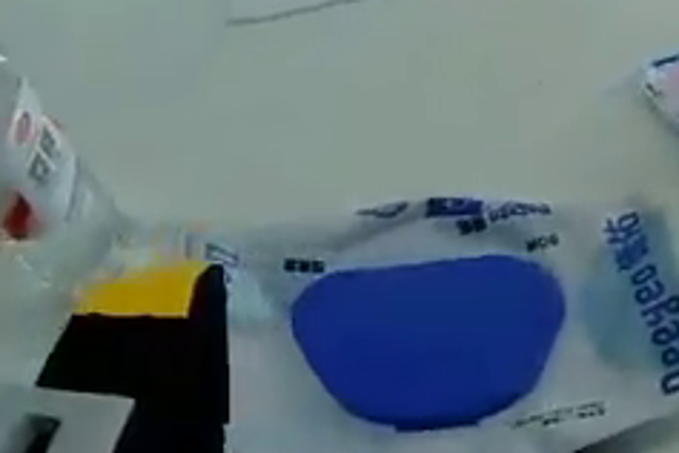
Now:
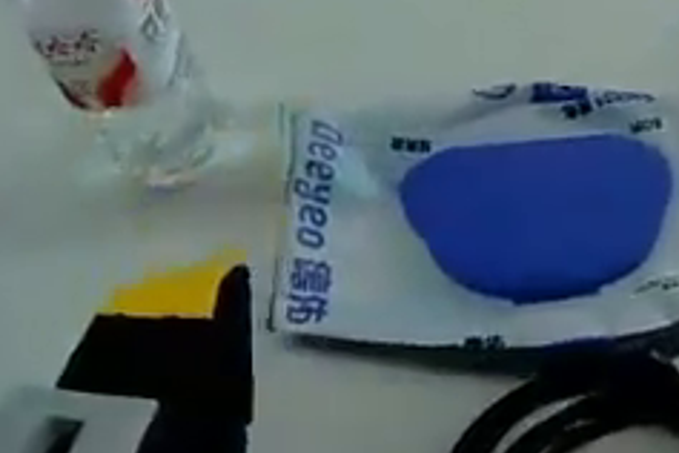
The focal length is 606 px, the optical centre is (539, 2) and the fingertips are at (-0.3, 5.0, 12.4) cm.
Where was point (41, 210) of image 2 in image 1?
out of view
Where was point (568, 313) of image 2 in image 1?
[448, 445]
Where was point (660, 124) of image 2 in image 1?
[556, 241]
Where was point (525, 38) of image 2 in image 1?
[431, 139]
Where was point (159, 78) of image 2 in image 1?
[56, 212]
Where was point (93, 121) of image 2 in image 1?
[8, 247]
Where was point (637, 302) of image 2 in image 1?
[516, 437]
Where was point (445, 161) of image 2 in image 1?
[336, 284]
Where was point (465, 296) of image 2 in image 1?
[350, 423]
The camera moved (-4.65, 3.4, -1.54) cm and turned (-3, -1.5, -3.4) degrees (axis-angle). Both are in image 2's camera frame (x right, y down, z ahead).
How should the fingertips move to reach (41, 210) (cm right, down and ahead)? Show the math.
Match in image 1: out of view, so can't triangulate
Depth by eye ≈ 20.7 cm
Right of the camera ≈ -24.3 cm
Down from the camera ≈ 10.2 cm
From the fingertips = (right, down, depth) - fingertips = (-24.3, 10.2, 20.7) - (-0.3, 5.0, 12.4) = (-24.0, 5.2, 8.3) cm
If I closed now, would that point be between the fingertips? no
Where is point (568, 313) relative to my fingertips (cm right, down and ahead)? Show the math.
Match in image 1: (448, 445)
Lens distortion: too large to triangulate
Depth by eye ≈ 19.1 cm
Right of the camera ≈ 1.0 cm
Down from the camera ≈ 10.8 cm
From the fingertips = (right, down, depth) - fingertips = (1.0, 10.8, 19.1) - (-0.3, 5.0, 12.4) = (1.3, 5.8, 6.7) cm
If I closed now, would that point be between the fingertips? no
